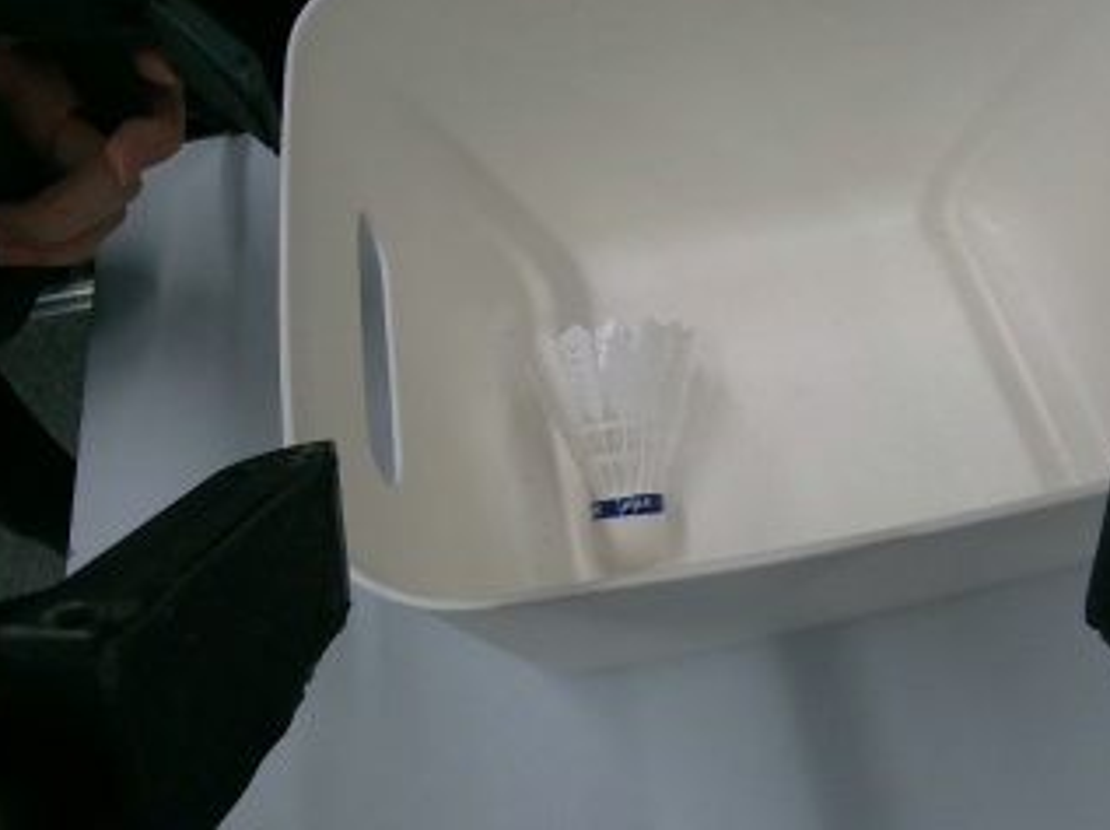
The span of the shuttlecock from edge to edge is 4.2 cm.
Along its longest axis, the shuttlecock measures 7.3 cm.
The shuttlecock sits 25.9 cm from the camera.
